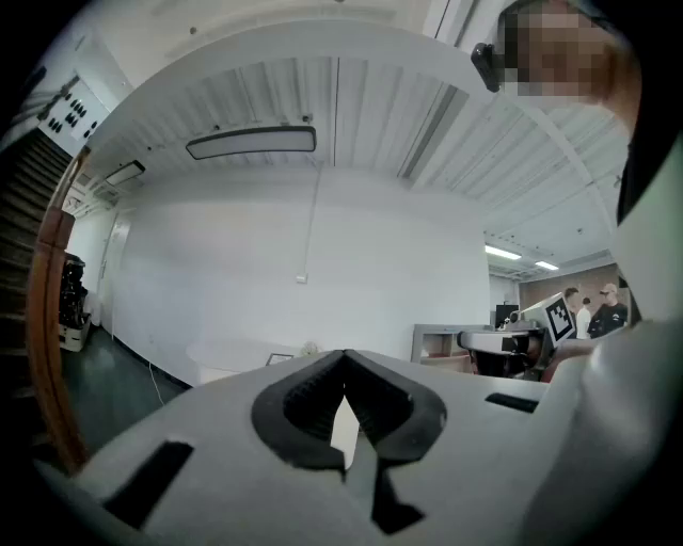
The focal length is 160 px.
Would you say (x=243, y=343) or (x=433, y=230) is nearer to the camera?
(x=243, y=343)

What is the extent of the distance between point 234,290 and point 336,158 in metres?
1.679

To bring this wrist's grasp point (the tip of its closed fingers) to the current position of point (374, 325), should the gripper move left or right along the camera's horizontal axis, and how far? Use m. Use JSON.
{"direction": "right", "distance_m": 0.267}

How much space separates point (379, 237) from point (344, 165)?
930 millimetres

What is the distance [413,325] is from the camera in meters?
1.327

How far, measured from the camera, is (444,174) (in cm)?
145.9

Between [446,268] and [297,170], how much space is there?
1.909 meters

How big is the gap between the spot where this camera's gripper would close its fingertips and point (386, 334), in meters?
1.342

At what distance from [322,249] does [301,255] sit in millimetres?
198

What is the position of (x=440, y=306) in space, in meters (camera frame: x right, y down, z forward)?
(0.939, 0.330, 1.376)

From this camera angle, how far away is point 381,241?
4.803 feet

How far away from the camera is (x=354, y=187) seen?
61.83 inches

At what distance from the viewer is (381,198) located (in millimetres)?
1560

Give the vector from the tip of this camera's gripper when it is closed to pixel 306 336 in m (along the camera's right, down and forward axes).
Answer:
(-0.295, 0.481, 1.152)

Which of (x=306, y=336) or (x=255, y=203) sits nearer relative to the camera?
(x=306, y=336)

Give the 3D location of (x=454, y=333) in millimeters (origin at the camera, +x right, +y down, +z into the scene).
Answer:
(1024, 559, 1240)

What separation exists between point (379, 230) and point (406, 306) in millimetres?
745

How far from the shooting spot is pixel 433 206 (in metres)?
1.596

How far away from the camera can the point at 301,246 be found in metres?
1.413

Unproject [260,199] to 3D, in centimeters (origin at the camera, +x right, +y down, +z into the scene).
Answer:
(-83.7, -75.1, 148.9)

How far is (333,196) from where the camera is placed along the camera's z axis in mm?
1532

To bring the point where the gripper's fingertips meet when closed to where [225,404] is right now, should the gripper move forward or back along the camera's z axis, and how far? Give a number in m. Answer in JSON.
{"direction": "back", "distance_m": 0.063}

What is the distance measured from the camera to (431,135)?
1.069 m

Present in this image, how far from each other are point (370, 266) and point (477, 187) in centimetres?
171.8

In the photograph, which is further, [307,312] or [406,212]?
[406,212]
